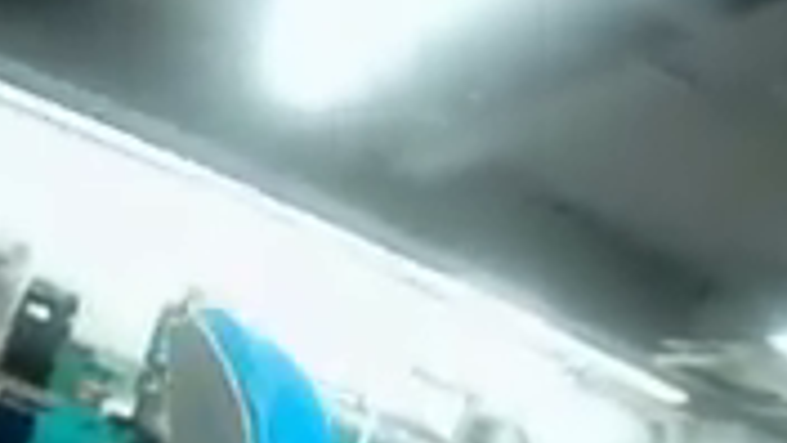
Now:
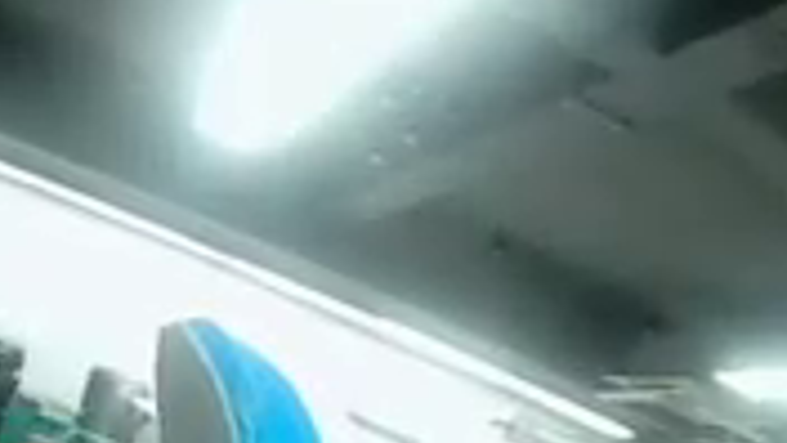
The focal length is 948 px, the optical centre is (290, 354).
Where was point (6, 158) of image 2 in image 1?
[66, 105]
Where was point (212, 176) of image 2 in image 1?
[276, 127]
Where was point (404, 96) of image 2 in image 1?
[472, 49]
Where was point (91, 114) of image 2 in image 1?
[154, 63]
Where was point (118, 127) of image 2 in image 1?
[181, 77]
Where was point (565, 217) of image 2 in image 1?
[627, 176]
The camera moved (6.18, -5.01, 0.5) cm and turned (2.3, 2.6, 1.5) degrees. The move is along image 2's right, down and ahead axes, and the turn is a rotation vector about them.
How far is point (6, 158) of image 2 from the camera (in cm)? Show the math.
Match in image 1: (66, 105)
Lens distortion: too large to triangulate
Depth by eye ≈ 404.3 cm
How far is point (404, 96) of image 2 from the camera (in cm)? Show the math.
Match in image 1: (472, 49)
Lens distortion: too large to triangulate
Depth by eye ≈ 310.7 cm
